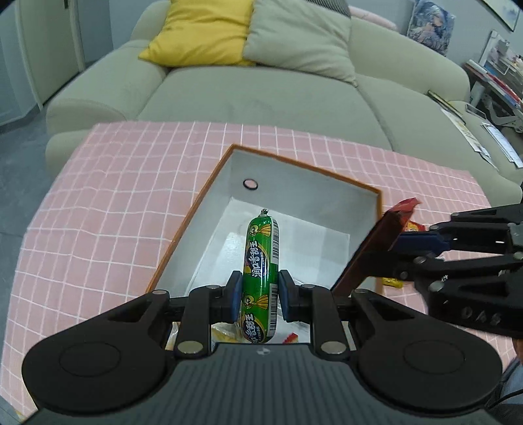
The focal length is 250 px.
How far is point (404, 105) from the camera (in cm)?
78.9
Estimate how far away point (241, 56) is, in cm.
70.7
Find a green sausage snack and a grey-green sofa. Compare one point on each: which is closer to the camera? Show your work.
Green sausage snack: at (260, 271), depth ≈ 14.0 cm
Grey-green sofa: at (261, 88), depth ≈ 64.5 cm
Comparison: 14.0 < 64.5
Closer to the camera: green sausage snack
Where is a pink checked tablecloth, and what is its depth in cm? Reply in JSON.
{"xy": [114, 196], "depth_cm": 37.3}
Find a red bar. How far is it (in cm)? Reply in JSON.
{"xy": [376, 245], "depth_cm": 14.8}
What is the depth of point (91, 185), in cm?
38.0
